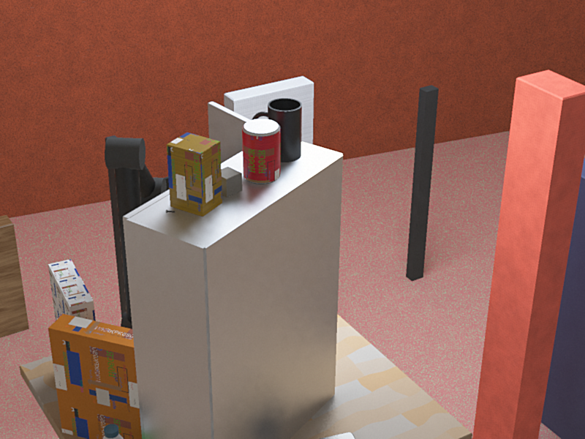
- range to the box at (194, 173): 1.84 meters
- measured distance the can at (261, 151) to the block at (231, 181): 0.08 meters
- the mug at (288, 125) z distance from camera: 2.03 meters
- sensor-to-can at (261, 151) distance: 1.95 meters
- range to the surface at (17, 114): 4.69 meters
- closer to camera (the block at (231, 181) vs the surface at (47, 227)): the block at (231, 181)
